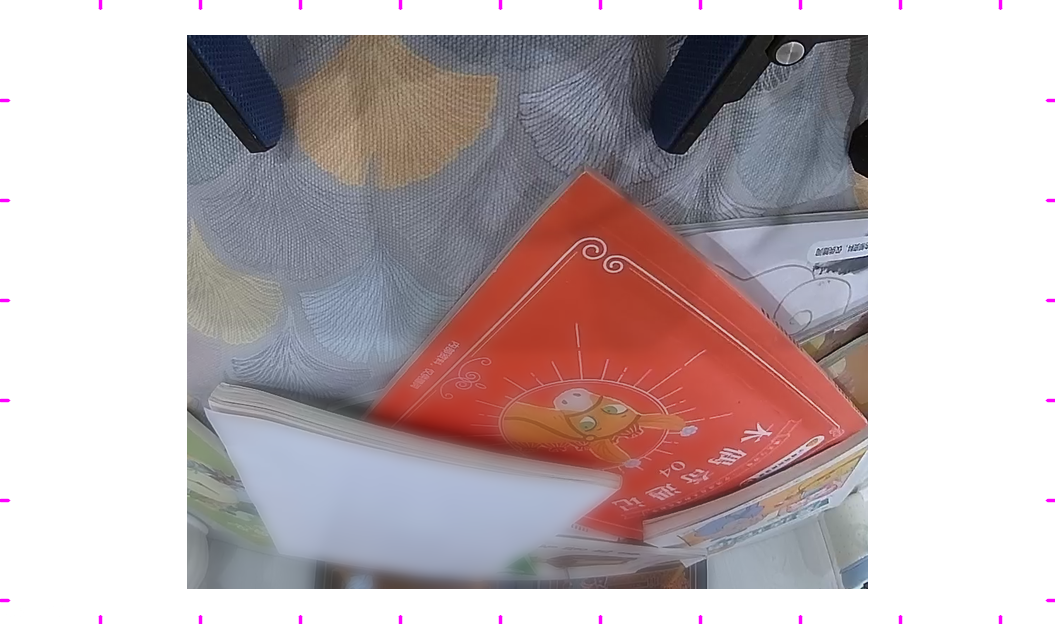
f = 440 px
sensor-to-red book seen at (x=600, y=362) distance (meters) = 0.14
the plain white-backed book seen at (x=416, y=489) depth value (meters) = 0.17
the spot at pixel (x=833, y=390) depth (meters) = 0.16
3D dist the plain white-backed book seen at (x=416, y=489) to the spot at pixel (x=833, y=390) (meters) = 0.19
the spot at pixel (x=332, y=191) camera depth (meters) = 0.11
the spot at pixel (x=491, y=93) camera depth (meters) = 0.10
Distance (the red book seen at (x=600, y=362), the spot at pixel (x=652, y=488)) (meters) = 0.11
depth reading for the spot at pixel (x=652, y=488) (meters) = 0.21
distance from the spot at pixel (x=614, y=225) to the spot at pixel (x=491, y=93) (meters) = 0.04
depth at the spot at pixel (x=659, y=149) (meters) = 0.11
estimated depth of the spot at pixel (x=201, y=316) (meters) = 0.13
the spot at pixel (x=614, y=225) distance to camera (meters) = 0.11
